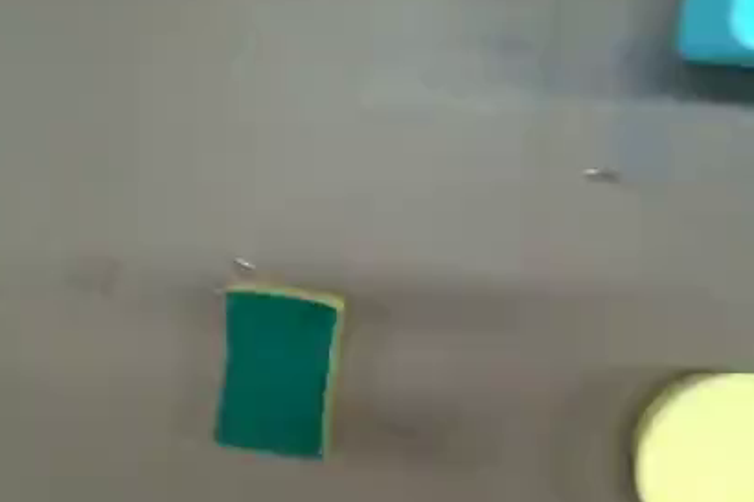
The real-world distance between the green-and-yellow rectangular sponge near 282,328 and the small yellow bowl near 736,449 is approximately 30 cm.
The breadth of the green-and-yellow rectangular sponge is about 7 cm.
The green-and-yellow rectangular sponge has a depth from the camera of 42 cm.
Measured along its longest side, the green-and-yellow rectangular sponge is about 10 cm.
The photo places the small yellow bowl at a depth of 45 cm.
